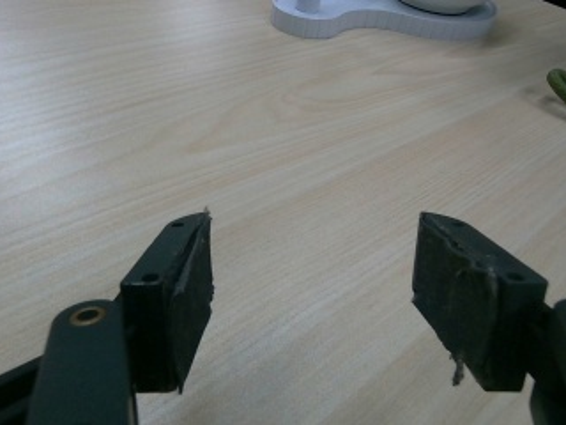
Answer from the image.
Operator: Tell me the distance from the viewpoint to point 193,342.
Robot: 8.1 centimeters
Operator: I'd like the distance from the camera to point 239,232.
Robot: 15.8 centimeters
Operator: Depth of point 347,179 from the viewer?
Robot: 19.2 centimeters
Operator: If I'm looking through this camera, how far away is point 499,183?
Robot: 21.0 centimeters
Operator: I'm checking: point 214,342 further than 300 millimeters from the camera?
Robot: no
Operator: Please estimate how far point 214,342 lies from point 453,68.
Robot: 28.6 centimeters
